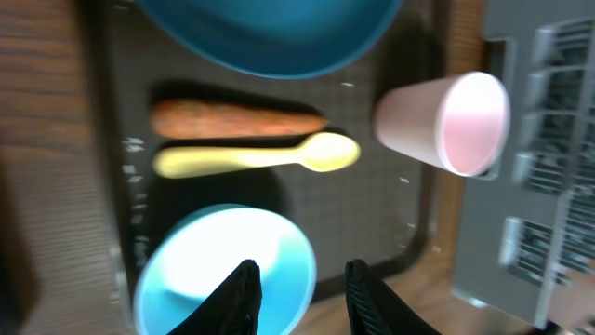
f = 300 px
Which direction, right or left, would the carrot travel in this view if relocated to the gripper's other side?
Right.
Placing a thin print of this photo face down on a lightbox and looking down through the paper, which side would the carrot appear on: right or left?
Right.
